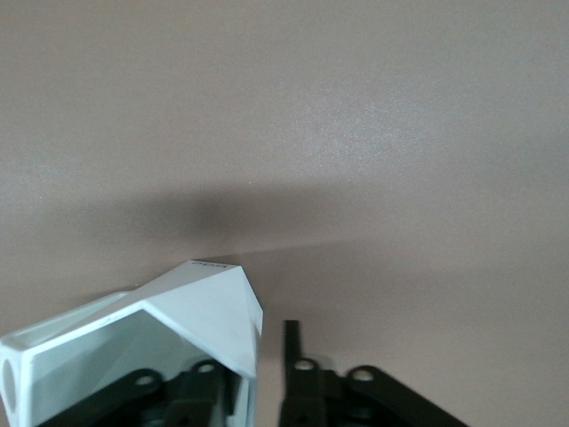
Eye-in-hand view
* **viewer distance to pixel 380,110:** 19.6cm
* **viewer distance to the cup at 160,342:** 19.4cm
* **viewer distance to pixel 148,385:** 10.7cm
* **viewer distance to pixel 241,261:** 21.0cm
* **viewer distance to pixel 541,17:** 18.7cm
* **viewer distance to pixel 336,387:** 11.3cm
